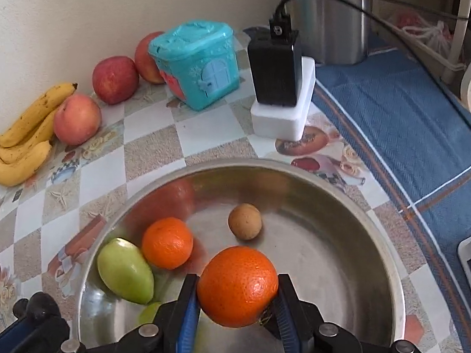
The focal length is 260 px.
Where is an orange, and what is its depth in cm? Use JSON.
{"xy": [239, 282], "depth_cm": 10.0}
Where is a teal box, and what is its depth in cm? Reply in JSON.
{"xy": [194, 56], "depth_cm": 22.2}
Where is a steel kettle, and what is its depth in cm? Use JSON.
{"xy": [324, 23], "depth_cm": 25.5}
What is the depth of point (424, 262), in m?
0.162
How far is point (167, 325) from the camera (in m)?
0.083
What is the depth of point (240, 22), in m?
0.364
